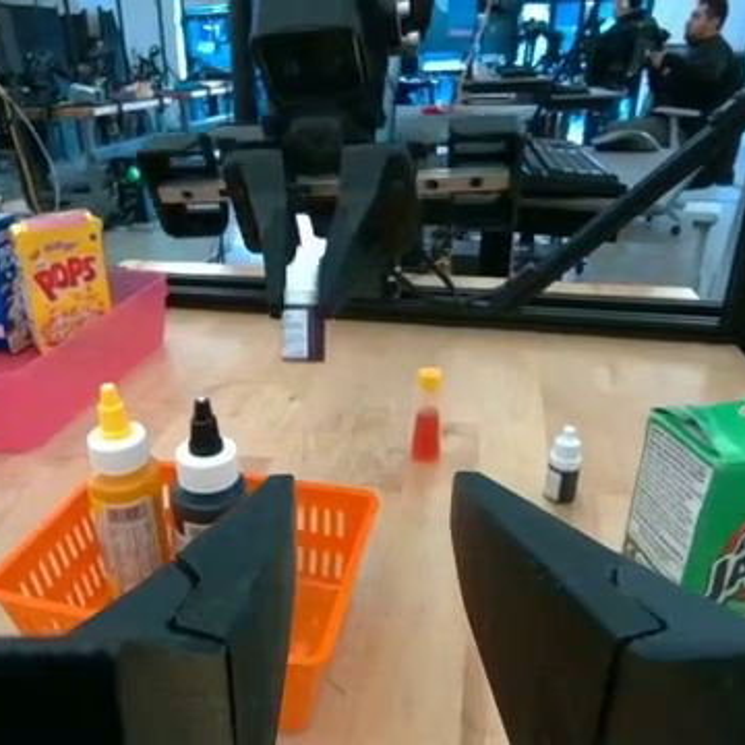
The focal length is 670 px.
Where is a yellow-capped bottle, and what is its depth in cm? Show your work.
Location: (123, 491)
Endpoints: (89, 493), (163, 482)
Size in pixels = √((163 − 89)² + (493 − 482)²) = 75 px
True size ≈ 3.4 cm
Depth = focal length × true size ÷ size in pixels = 670 × 3.4 ÷ 75 = 30.4 cm
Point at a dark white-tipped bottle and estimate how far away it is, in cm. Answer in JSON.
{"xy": [207, 474], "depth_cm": 29.0}
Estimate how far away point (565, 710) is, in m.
0.069
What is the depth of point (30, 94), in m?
4.234
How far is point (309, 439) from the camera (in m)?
0.495
